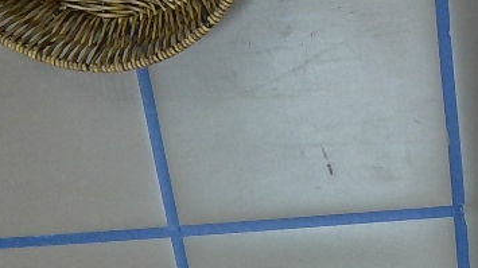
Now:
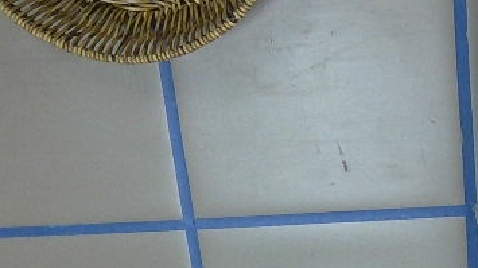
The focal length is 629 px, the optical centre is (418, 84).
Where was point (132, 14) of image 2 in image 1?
[106, 20]
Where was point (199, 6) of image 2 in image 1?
[175, 10]
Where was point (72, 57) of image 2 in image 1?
[46, 67]
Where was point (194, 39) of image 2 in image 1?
[169, 46]
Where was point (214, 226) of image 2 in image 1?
[200, 233]
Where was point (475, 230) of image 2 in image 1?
[465, 231]
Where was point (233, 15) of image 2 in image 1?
[208, 20]
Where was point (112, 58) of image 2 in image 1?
[86, 67]
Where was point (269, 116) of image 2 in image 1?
[251, 121]
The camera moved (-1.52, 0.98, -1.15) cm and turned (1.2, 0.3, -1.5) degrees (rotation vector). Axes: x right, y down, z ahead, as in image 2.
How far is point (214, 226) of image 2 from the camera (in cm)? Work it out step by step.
In image 1: (200, 233)
Lens distortion: small
Corrected for the turn = (200, 233) rotated by (-1.2, -0.3, 1.5) degrees = (191, 241)
Shift in x = 191 − 214 = -23 px
Pixels from centre = 191 − 418 = -227 px
Depth = (focal length × move right − pixels from centre × move ahead) / shift = (629 × (-1.52) − (-227) × (-1.15)) / (-23) = (-956.08 − 261.05) / (-23) = -1217.13 / (-23) = 52.9 cm
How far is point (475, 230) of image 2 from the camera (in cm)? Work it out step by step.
In image 1: (465, 231)
Lens distortion: small
Corrected for the turn = (465, 231) rotated by (-1.2, -0.3, 1.5) degrees = (458, 246)
Shift in x = 458 − 475 = -17 px
Pixels from centre = 458 − 418 = 40 px
Depth = (focal length × move right − pixels from centre × move ahead) / shift = (629 × (-1.52) − 40 × (-1.15)) / (-17) = (-956.08 − (-46)) / (-17) = -910.08 / (-17) = 53.5 cm
